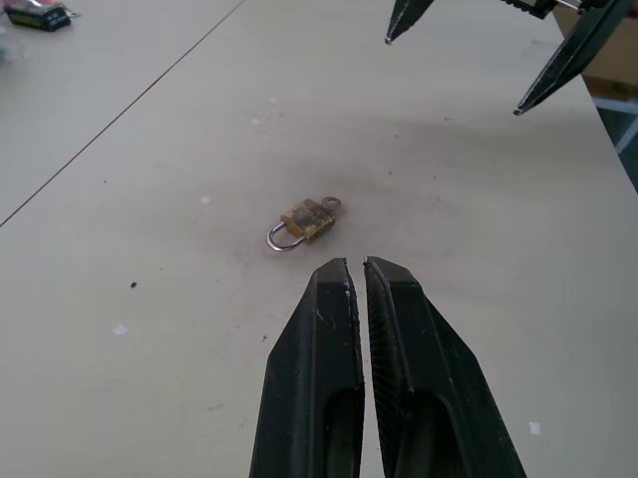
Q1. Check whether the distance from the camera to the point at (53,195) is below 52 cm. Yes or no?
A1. yes

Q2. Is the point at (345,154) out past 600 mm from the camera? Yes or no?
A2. no

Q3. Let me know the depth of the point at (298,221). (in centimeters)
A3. 22.8 cm

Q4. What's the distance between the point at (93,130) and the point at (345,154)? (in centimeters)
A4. 19.1 cm

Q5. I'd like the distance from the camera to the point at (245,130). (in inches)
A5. 11.9 in

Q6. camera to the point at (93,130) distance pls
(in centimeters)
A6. 29.3 cm

